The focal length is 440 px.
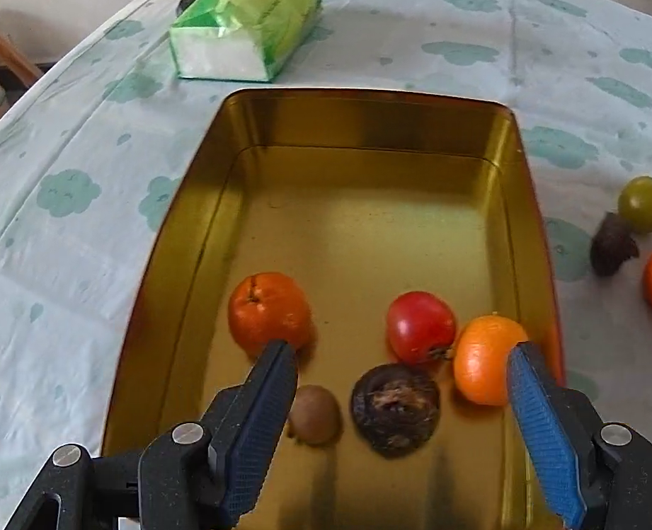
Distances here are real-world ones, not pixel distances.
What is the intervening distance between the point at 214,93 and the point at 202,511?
0.33 m

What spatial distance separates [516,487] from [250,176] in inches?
9.19

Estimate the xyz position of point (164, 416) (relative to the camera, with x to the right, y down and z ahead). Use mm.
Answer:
(-82, 75, 198)

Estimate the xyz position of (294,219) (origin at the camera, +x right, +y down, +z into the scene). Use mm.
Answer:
(-19, -26, 255)

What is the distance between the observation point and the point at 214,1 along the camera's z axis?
0.30 meters

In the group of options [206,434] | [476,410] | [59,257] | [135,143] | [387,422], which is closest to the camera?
[206,434]

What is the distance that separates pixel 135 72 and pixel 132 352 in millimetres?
308

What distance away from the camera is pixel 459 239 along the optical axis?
0.785 ft

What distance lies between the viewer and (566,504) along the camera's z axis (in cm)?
6.3

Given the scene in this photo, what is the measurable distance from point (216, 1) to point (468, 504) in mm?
380

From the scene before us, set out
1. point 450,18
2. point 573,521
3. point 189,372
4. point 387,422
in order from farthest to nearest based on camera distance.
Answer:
point 450,18, point 189,372, point 387,422, point 573,521

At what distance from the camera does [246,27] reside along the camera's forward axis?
0.30m

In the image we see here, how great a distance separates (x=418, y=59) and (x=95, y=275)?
30.2 centimetres

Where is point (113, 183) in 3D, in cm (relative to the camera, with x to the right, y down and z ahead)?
(-15.6, -5.5, 28.6)

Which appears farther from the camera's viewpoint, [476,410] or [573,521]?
[476,410]

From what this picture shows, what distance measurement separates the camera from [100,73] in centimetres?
37.4

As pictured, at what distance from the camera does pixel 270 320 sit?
188 millimetres

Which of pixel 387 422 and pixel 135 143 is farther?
pixel 135 143

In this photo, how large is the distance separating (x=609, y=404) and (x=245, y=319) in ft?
0.60

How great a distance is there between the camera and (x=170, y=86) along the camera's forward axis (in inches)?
13.51

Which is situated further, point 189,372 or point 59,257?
point 59,257

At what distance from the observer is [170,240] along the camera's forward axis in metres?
0.20

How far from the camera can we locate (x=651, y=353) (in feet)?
0.62
